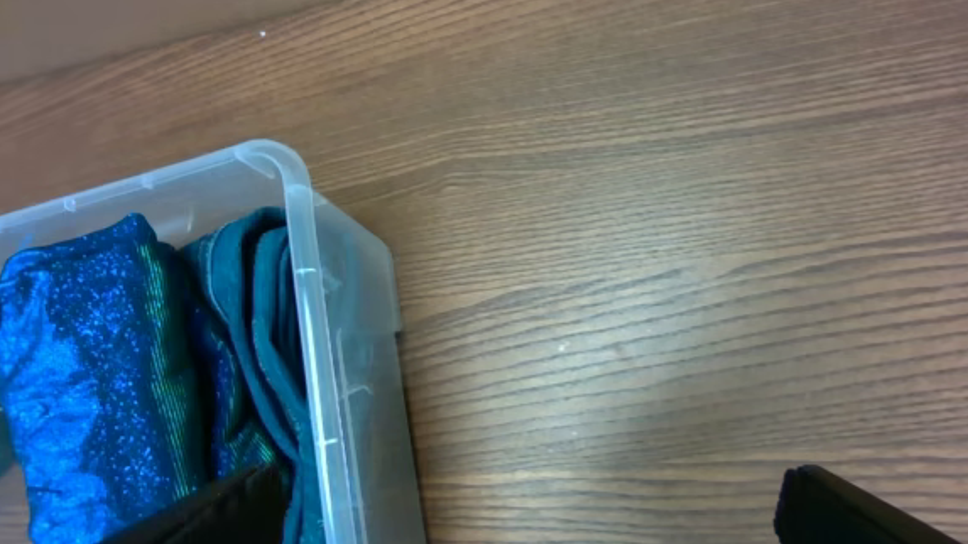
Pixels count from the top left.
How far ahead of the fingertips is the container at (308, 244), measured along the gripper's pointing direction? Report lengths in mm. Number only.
177
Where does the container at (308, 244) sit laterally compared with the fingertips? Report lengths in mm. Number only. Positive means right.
-109
